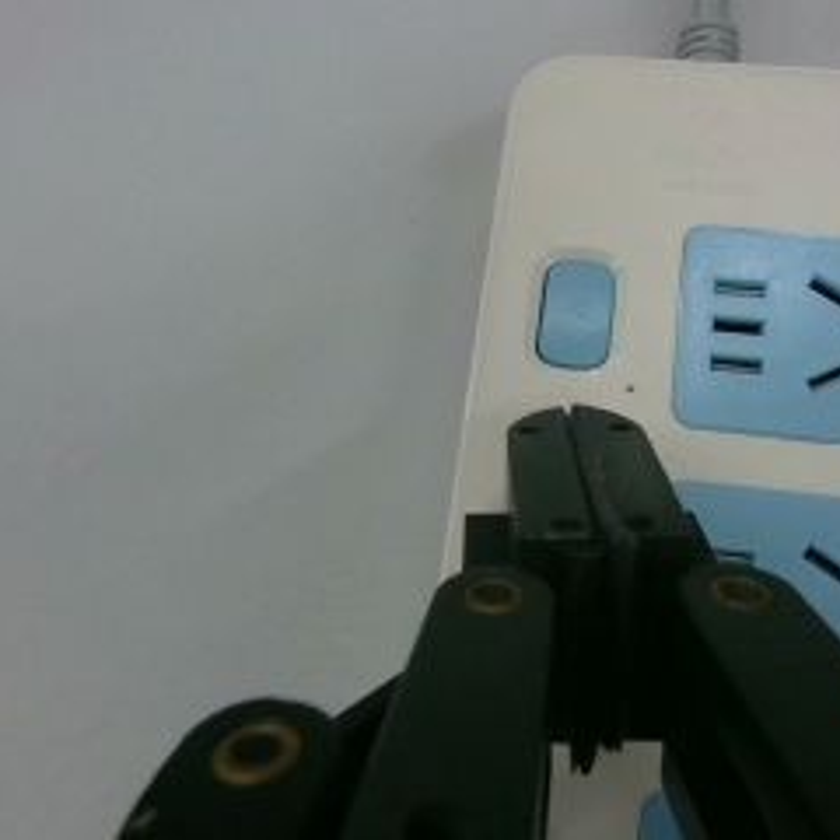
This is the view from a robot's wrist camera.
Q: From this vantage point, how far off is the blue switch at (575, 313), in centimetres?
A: About 12.0 centimetres.
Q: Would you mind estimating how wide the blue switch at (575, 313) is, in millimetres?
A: About 12 millimetres.
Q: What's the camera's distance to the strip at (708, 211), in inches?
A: About 4.8 inches.
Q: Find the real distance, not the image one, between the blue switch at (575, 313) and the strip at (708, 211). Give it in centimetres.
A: About 2.8 centimetres.
